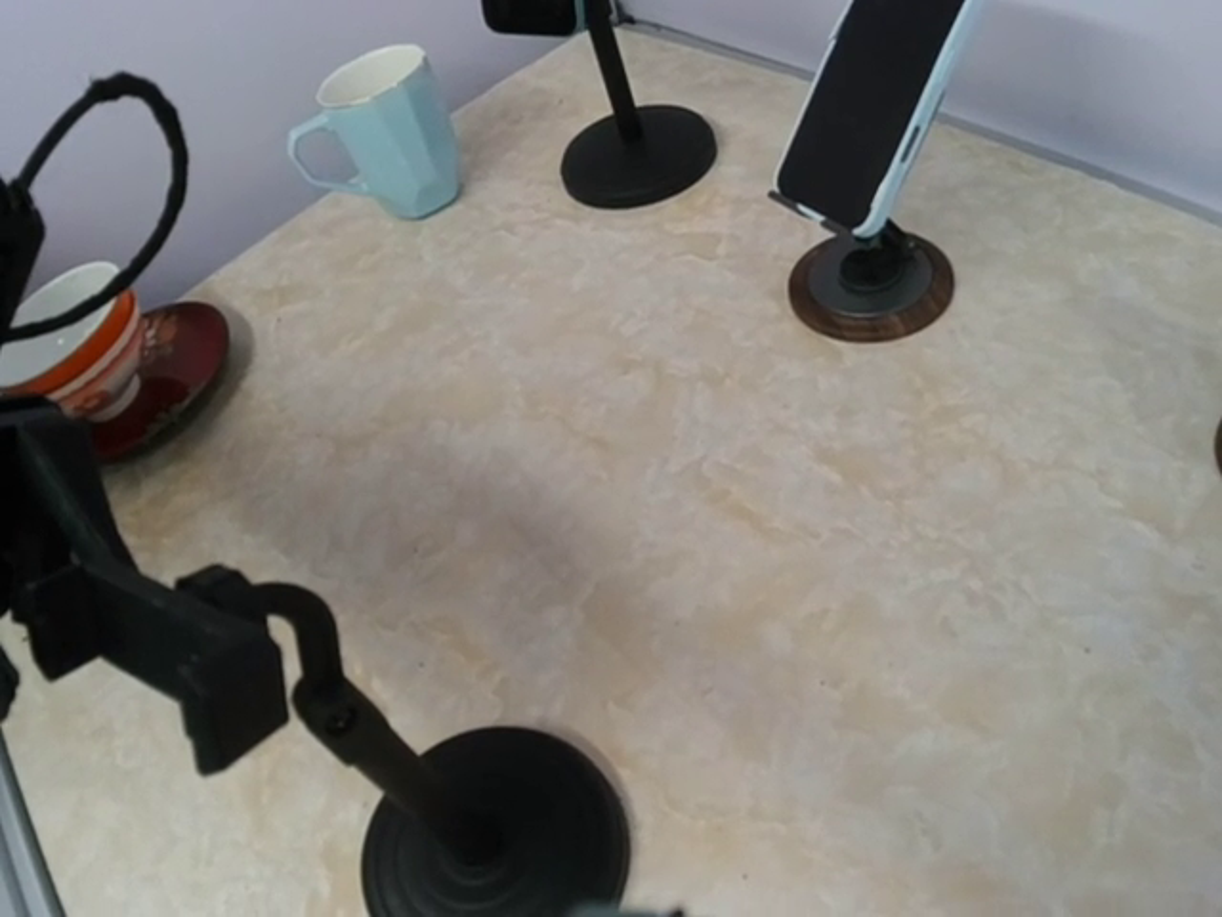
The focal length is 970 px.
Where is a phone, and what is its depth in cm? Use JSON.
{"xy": [888, 62], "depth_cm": 45.1}
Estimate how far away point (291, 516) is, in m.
0.544
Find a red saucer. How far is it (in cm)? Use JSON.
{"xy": [184, 352], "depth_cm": 67.2}
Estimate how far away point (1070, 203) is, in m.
0.546
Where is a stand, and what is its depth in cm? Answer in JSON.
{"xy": [884, 287], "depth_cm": 52.3}
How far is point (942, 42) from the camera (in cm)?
42.7
